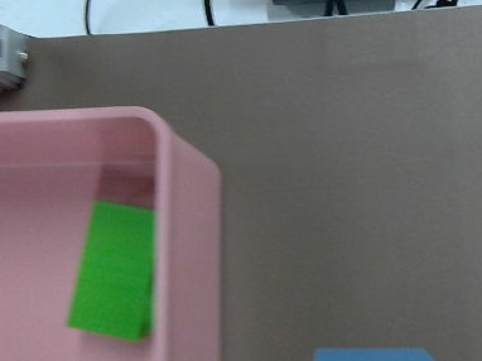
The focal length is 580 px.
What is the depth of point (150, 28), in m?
0.47
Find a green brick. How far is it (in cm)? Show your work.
Pixel: (111, 306)
Edges: (107, 333), (132, 207)
Size in the image = sqrt((132 - 107)**2 + (333 - 207)**2) = 128 px
Physical size ~ 6.2 cm
Distance = focal length * physical size / size in the image = 580 * 6.2 / 128 = 28.1 cm
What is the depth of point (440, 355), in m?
0.29
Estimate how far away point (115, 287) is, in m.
0.29
